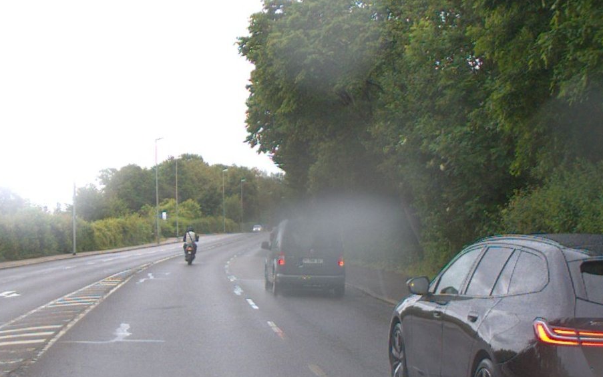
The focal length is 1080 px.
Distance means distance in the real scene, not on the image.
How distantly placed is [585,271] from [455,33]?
22398 millimetres

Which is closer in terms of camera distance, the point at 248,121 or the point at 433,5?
the point at 433,5

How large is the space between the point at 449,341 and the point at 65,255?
198ft

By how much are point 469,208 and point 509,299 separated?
22.3m

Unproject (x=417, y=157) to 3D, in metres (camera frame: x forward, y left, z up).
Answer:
(29.79, -3.13, 0.81)

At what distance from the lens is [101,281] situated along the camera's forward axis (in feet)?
102

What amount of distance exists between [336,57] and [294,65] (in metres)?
1.32

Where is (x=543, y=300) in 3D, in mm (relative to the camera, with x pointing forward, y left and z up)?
(6246, -1358, -605)

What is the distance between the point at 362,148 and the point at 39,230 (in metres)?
32.3

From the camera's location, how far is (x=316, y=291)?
83.8 feet

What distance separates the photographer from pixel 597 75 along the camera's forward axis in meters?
16.9

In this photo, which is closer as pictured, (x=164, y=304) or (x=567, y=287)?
(x=567, y=287)

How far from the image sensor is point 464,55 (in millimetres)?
27958

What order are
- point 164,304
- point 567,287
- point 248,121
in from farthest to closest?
1. point 248,121
2. point 164,304
3. point 567,287

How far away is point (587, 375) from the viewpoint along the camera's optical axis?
616 centimetres

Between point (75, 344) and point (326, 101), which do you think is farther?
point (326, 101)

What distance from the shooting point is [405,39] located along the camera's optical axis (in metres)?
30.8

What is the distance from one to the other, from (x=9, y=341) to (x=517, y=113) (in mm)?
10597

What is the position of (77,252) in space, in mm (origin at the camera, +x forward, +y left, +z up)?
(73954, 15531, -4214)

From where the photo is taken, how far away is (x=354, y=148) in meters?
36.2

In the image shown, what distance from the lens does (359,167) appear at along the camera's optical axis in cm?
4101

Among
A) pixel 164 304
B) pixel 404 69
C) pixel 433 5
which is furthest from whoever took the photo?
pixel 404 69

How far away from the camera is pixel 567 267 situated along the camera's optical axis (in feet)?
20.7
